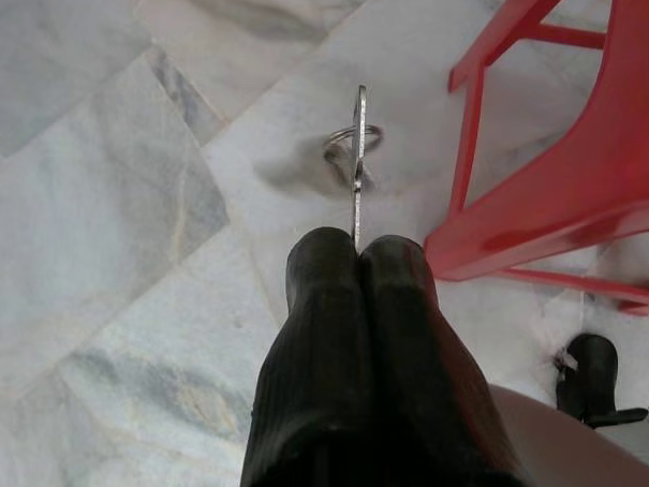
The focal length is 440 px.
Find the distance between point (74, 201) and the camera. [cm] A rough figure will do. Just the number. 68
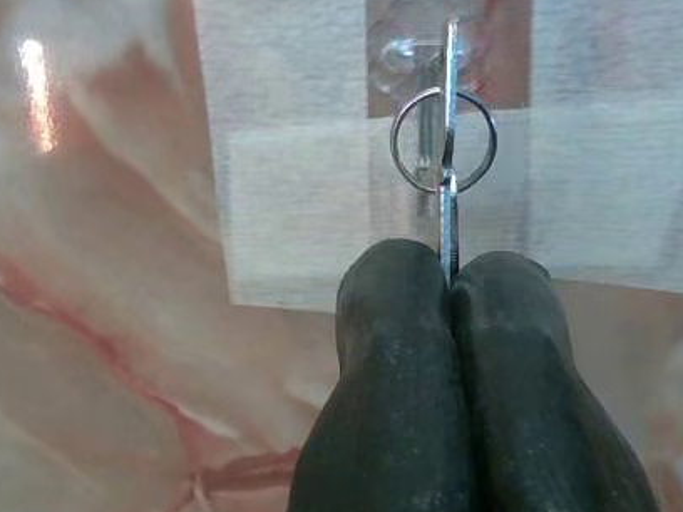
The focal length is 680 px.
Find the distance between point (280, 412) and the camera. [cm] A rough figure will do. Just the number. 16
